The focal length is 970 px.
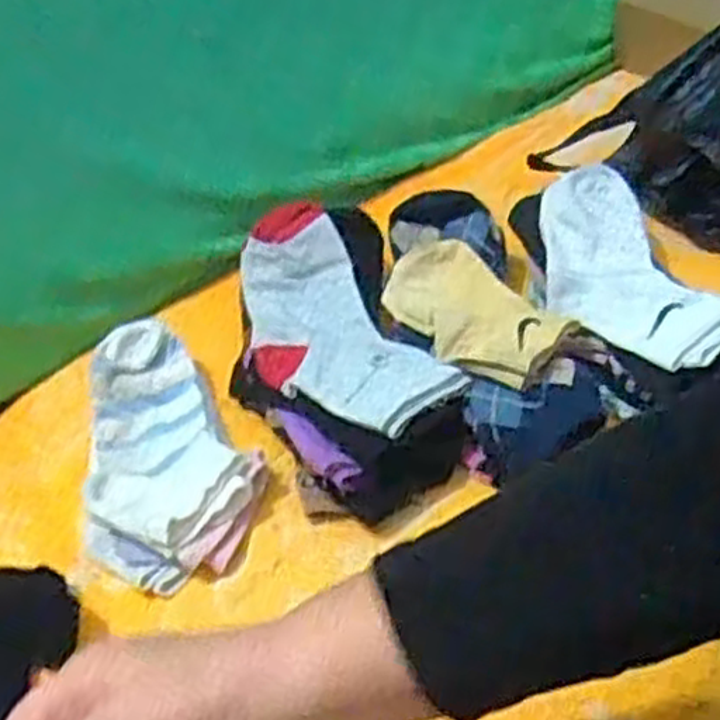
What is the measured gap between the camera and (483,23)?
3.428 ft

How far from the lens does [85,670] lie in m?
0.391

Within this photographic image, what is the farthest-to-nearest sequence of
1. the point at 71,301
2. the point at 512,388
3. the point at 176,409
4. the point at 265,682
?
the point at 71,301 > the point at 176,409 > the point at 512,388 > the point at 265,682

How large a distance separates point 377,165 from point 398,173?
1.18 inches

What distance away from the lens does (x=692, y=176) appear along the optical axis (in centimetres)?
83.2

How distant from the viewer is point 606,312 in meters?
0.691

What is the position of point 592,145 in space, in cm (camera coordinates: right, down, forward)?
(21.7, -20.0, 87.7)

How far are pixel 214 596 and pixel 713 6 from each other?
81.0 cm

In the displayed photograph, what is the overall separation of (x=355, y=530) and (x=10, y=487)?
0.250 metres

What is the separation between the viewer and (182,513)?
625 millimetres

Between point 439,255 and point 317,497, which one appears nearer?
point 317,497

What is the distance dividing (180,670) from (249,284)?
0.434 meters

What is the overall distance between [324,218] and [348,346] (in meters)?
0.121

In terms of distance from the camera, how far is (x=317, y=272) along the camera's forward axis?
76.5 cm

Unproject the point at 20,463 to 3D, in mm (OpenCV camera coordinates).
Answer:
(-242, 72, 739)

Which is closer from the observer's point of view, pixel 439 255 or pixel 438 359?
pixel 438 359

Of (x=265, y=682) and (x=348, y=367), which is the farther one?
(x=348, y=367)

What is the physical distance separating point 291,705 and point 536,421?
0.319 metres

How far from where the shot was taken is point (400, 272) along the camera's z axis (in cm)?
77.2

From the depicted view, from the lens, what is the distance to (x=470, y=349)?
2.201ft

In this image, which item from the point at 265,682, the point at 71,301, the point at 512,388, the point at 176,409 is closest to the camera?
the point at 265,682

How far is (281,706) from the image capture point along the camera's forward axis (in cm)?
36.8

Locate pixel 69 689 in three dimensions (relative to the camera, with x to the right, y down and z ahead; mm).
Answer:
(-107, 122, 390)
